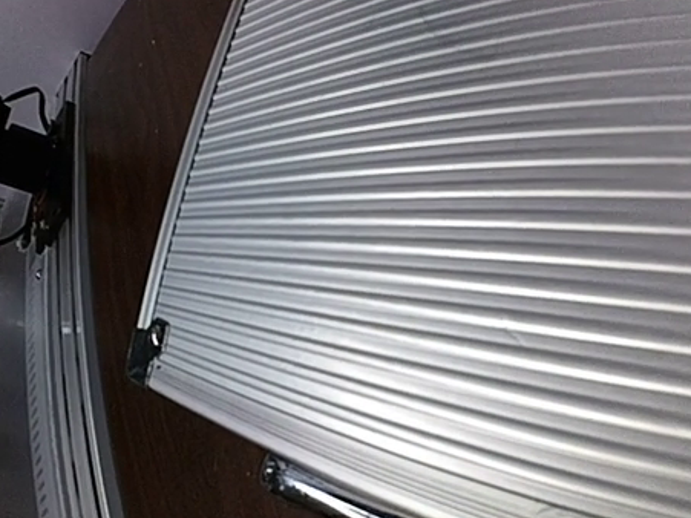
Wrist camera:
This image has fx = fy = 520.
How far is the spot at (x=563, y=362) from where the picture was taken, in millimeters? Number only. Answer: 63
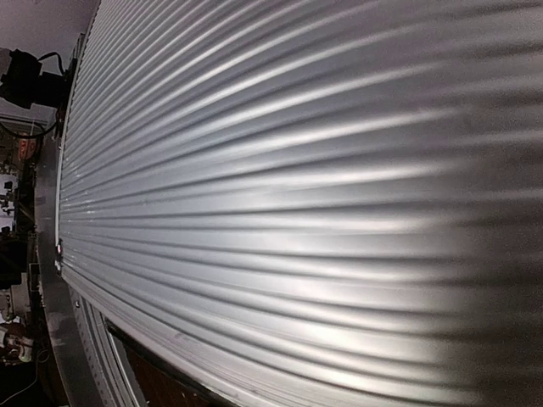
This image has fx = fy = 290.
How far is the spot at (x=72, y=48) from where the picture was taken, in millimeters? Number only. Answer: 524
